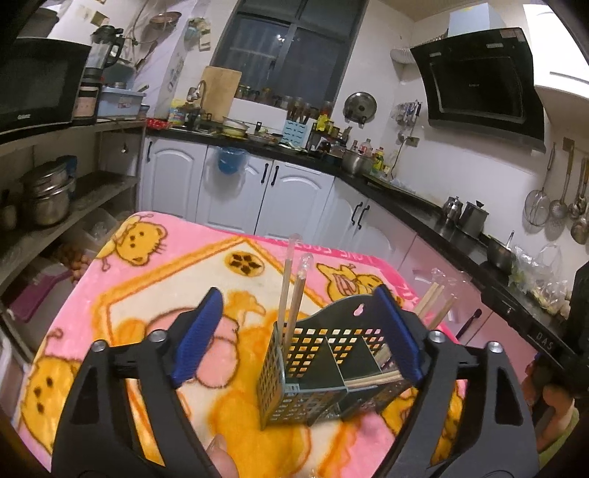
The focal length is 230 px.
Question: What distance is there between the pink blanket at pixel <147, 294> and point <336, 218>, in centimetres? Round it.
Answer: 114 centimetres

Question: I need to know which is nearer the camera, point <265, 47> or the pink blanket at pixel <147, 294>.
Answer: the pink blanket at pixel <147, 294>

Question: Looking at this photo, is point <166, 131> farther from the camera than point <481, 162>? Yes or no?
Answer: yes

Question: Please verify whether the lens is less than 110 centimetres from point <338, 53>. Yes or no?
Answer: no

